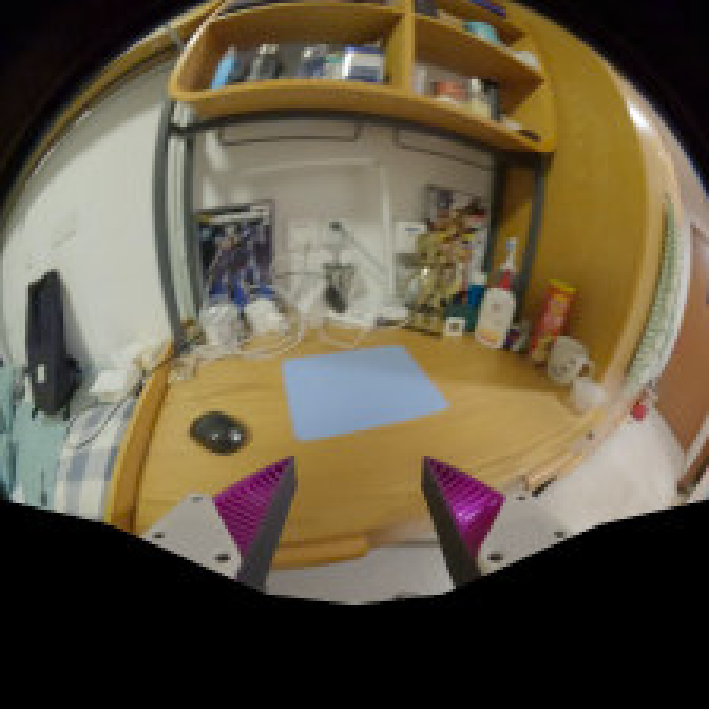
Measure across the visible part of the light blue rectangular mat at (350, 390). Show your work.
Actual size ≈ 26.4 cm
Endpoints: (290, 401), (427, 378)
Apparent size = √((427 − 290)² + (401 − 378)²) = 139 px
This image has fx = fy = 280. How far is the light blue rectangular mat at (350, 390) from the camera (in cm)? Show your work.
Depth = focal length × actual size / apparent size = 280 × 26.4 / 139 = 53.2 cm
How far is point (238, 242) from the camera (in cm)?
57.8
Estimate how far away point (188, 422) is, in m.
0.399
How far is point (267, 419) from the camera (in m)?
0.427
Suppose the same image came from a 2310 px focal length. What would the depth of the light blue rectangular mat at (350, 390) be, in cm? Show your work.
Depth = focal length × actual size / apparent size = 2310 × 26.4 / 139 = 438.7 cm
